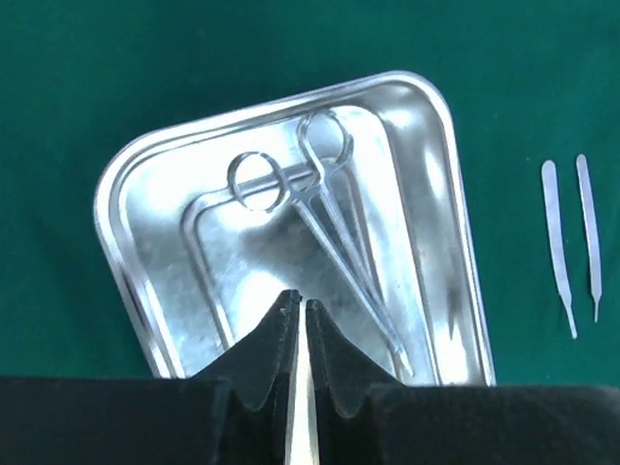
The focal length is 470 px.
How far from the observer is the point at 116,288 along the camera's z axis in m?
0.210

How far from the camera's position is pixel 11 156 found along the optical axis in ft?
0.614

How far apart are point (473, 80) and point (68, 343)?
25.5cm

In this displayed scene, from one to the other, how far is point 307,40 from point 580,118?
0.199 m

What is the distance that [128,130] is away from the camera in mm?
204

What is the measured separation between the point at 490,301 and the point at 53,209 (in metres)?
0.254

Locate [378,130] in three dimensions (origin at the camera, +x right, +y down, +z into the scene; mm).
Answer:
(36, -54, 252)

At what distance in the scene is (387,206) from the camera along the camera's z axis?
0.262 metres

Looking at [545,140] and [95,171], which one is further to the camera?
[545,140]

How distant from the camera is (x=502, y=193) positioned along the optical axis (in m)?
0.295

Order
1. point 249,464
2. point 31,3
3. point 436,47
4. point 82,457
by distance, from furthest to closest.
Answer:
point 436,47 > point 31,3 > point 249,464 > point 82,457

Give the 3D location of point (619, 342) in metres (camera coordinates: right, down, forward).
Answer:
(0.240, 0.085, 0.362)

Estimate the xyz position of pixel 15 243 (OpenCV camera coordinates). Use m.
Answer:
(-0.122, 0.005, 0.191)

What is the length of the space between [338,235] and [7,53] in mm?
167

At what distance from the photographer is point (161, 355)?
21.9 centimetres

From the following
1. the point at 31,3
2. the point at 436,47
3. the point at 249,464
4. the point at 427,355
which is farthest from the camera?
the point at 427,355

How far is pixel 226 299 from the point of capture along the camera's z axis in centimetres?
23.2

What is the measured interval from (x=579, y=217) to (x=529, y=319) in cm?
7.9

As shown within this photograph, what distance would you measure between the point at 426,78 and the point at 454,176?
0.063 metres

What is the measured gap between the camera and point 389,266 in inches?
10.54

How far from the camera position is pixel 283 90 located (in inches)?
9.08

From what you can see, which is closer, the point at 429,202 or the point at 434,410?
the point at 434,410

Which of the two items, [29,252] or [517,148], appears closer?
[29,252]
